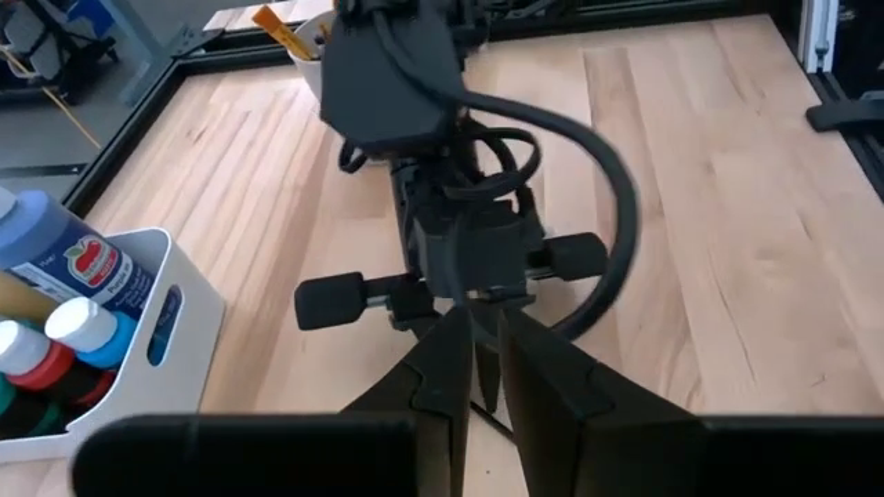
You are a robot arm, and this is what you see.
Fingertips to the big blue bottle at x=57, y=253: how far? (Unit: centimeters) Approximately 29.1 centimeters
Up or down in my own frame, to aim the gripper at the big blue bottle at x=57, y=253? Down
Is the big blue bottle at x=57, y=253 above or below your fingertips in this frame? Above
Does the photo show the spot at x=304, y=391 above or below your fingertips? Below
